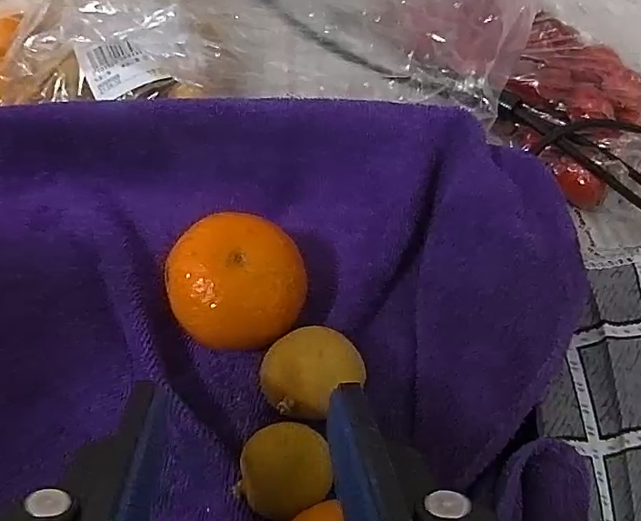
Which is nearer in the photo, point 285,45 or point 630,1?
point 285,45

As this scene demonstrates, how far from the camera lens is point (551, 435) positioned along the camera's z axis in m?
0.16

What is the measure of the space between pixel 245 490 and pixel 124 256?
3.65 inches

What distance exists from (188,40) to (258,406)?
0.14 meters

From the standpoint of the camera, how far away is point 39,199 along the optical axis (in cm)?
20.3

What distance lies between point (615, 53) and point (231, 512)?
0.27 metres

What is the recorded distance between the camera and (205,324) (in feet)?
0.51

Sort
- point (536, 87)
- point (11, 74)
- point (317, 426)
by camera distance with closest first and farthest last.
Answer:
point (317, 426) → point (11, 74) → point (536, 87)

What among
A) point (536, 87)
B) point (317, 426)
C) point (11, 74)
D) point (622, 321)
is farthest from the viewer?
point (536, 87)

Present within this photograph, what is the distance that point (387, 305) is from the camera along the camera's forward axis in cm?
18.0

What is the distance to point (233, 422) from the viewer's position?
15.4 centimetres

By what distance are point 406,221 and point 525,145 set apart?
69 millimetres

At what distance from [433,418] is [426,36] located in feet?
0.45

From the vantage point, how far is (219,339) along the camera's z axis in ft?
0.52

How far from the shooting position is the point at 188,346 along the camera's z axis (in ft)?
0.55

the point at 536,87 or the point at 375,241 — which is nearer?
the point at 375,241

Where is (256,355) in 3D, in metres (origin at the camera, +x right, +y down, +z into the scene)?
(-0.019, 0.029, 0.167)

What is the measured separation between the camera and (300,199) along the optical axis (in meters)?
0.20

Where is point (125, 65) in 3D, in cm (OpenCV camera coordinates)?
(-8.1, -8.3, 21.7)

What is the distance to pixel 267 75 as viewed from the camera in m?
0.22

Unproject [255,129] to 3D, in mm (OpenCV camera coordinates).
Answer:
(-22, -46, 193)
